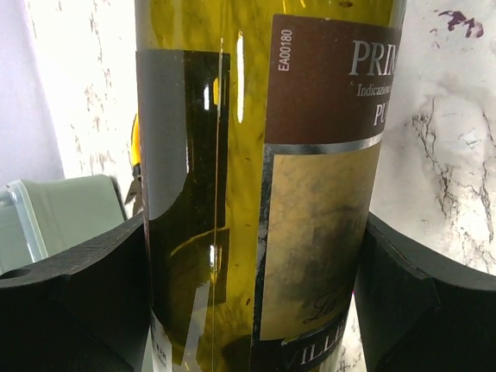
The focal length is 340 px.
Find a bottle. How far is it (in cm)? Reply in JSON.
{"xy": [267, 54], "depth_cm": 7.1}
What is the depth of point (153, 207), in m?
0.093
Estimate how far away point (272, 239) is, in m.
0.085
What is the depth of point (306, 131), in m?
0.077
